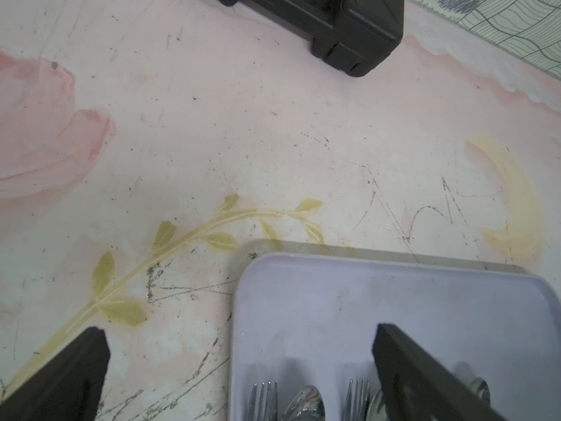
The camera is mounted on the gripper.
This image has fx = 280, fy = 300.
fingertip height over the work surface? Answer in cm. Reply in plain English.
The tool tip's height over the work surface is 11.5 centimetres.

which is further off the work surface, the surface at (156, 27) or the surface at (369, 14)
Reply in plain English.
Of the surface at (156, 27) and the surface at (369, 14), the surface at (369, 14) is higher.

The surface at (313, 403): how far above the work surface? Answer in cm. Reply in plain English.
Relative to the work surface, the height of the surface at (313, 403) is 2.1 centimetres.

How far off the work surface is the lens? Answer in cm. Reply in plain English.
The lens's height over the work surface is 21.7 centimetres.

